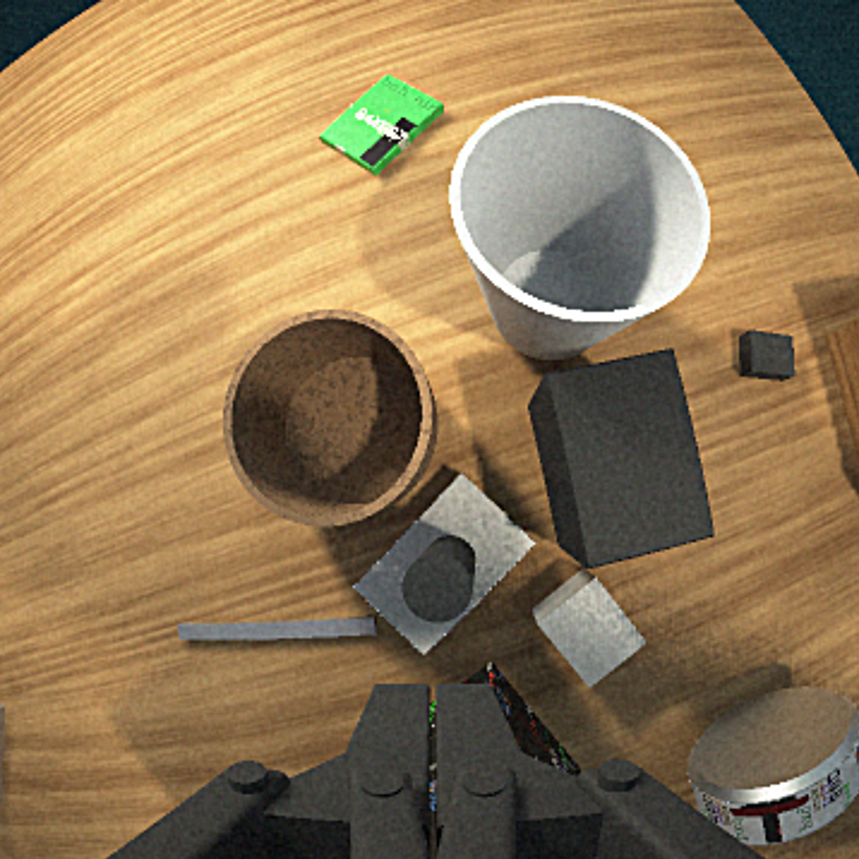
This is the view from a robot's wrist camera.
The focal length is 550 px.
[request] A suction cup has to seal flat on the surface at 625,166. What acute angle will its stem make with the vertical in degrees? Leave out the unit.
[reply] 83
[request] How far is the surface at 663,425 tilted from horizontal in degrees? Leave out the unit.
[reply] 0
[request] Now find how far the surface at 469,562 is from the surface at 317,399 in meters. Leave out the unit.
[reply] 0.116
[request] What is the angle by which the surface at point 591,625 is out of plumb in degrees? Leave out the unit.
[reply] 90
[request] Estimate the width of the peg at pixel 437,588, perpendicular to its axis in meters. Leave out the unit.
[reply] 0.022
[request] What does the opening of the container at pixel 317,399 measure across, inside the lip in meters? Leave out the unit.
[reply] 0.075
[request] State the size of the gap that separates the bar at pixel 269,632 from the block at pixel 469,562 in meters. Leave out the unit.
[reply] 0.008
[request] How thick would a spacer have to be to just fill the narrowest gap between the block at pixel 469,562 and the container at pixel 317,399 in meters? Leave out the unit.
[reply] 0.011
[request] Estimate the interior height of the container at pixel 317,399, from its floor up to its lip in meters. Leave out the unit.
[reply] 0.053
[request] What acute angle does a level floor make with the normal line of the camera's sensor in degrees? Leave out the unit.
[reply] 82
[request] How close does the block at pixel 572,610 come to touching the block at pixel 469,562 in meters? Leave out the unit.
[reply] 0.023
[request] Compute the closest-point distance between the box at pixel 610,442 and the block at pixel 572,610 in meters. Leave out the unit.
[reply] 0.013
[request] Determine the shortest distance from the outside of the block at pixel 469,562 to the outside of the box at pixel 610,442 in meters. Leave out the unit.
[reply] 0.011
